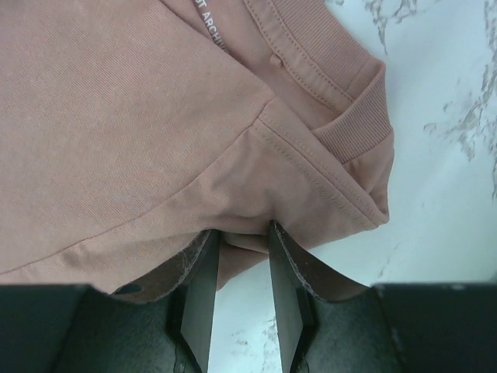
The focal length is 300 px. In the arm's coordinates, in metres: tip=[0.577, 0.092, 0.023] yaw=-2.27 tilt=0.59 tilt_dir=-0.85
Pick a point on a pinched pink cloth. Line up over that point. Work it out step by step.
Pinched pink cloth: at (165, 120)
Going straight down, the gripper lands at: (242, 227)
Offset right in the picture ≈ -0.035 m
Offset up in the picture ≈ 0.052 m
Picture right, in the arm's axes = (cos(yaw), sin(yaw)) = (cos(-2.27), sin(-2.27)) = (-0.644, -0.765)
Picture up, in the arm's axes = (-sin(yaw), cos(yaw)) = (0.765, -0.644)
Move = offset right × picture right + offset up × picture up = -0.035 × (-0.644, -0.765) + 0.052 × (0.765, -0.644) = (0.062, -0.007) m
Target = tip + move = (0.577, 0.092) + (0.062, -0.007) = (0.639, 0.085) m
Distance to move = √(0.062² + (-0.007)²) = 0.062 m
Lined up already (within 0.02 m)? 0.062 ≥ 0.02, so no
